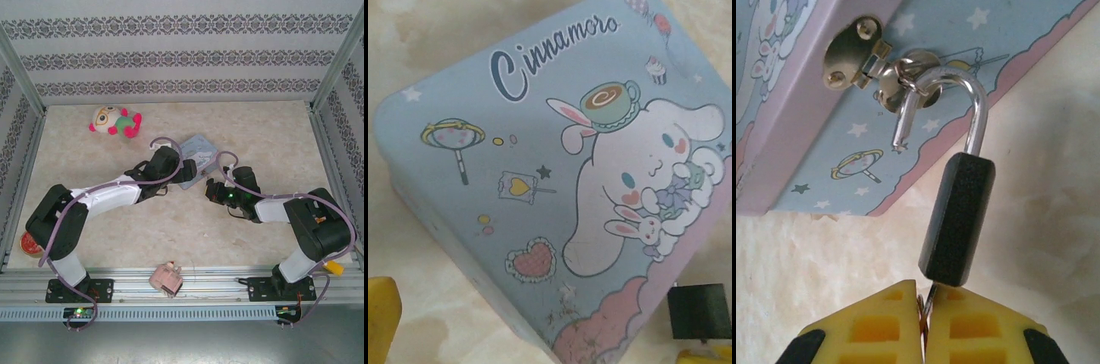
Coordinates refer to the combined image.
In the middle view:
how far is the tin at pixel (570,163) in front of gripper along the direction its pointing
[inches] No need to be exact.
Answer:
2 in or so.
